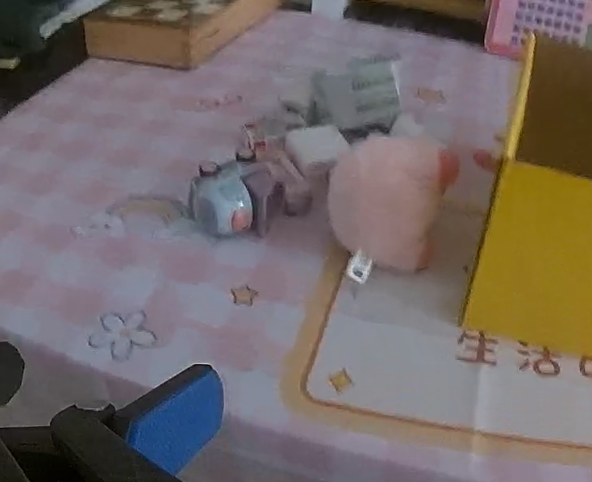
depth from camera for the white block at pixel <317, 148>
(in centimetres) 45.8 centimetres.
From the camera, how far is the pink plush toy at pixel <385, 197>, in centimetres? 35.5 centimetres.
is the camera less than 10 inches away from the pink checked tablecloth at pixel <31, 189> Nope.
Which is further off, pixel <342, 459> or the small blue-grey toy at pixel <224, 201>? The small blue-grey toy at pixel <224, 201>.
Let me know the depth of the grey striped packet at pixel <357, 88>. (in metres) 0.471 metres.
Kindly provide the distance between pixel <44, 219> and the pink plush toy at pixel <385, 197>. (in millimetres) 254 millimetres.
